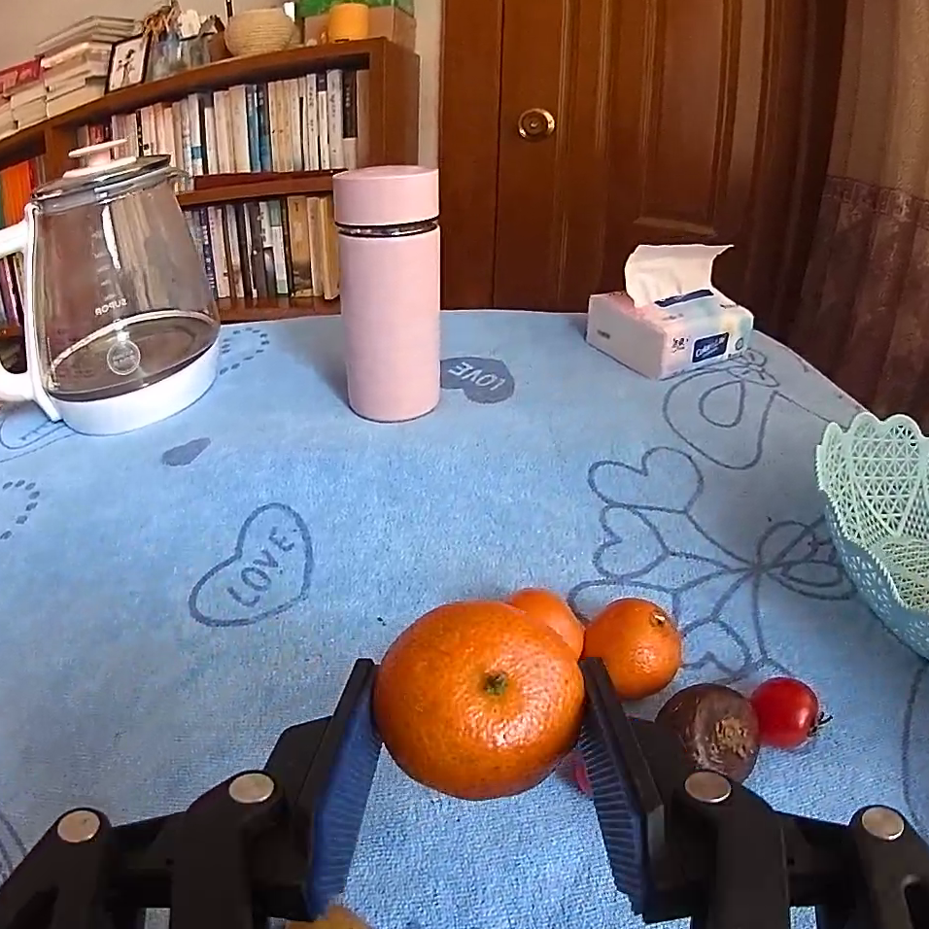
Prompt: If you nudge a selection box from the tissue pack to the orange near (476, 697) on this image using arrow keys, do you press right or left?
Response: Left.

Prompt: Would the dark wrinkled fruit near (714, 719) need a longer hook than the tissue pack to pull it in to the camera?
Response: No.

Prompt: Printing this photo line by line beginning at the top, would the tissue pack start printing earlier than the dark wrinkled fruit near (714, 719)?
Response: Yes.

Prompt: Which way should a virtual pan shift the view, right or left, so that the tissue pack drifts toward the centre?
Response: Right.

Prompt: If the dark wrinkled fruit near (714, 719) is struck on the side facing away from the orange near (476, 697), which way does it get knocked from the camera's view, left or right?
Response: Left.

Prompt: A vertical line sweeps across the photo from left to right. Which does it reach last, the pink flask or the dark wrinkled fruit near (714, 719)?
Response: The dark wrinkled fruit.

